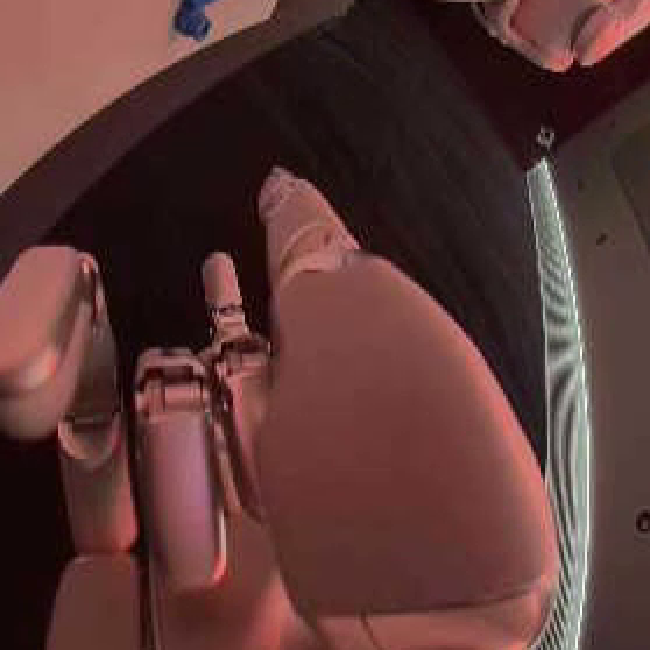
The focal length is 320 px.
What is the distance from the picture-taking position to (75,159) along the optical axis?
0.569 feet

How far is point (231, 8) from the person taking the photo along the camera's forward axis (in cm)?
21.2

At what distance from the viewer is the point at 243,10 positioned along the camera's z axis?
23.0 centimetres

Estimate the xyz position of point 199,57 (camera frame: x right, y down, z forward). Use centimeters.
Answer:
(-11.7, -20.4, 24.2)

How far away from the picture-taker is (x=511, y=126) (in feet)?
7.574

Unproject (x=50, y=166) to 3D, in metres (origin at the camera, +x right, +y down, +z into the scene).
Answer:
(-0.181, -0.084, 0.149)

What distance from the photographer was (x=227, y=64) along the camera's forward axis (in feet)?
0.988

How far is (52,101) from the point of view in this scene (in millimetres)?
112

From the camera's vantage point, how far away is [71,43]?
0.326ft

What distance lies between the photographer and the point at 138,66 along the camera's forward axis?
0.540ft

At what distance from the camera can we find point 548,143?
2252mm

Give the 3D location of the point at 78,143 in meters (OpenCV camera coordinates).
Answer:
(-0.173, -0.103, 0.166)
